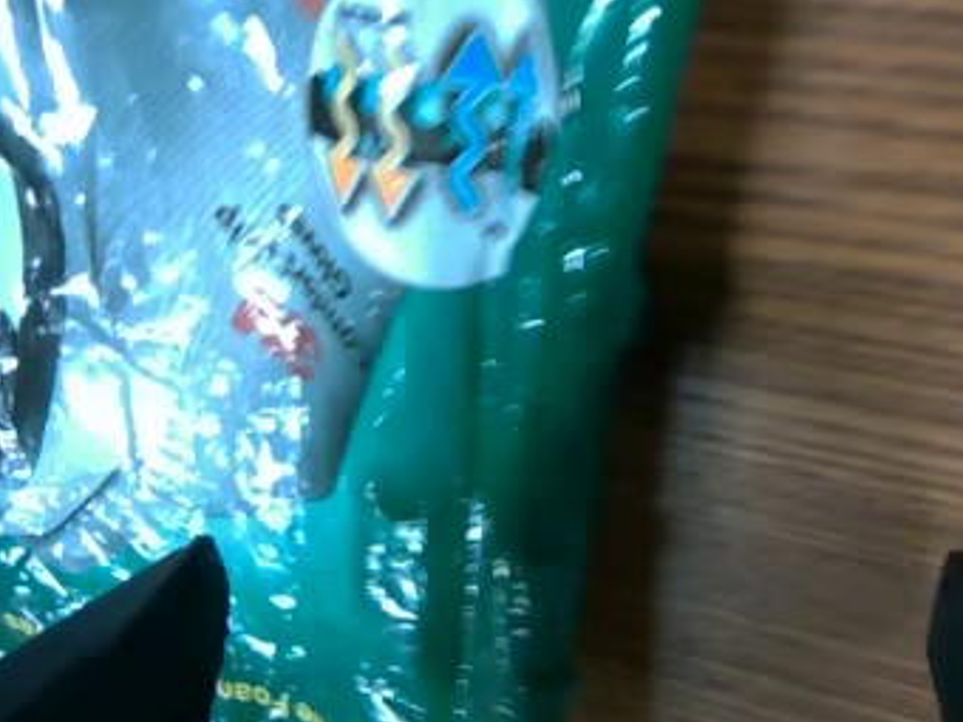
Distance from the claw tips to the mint-green plastic packet at [199, 32] is estimated at 7.1 cm.
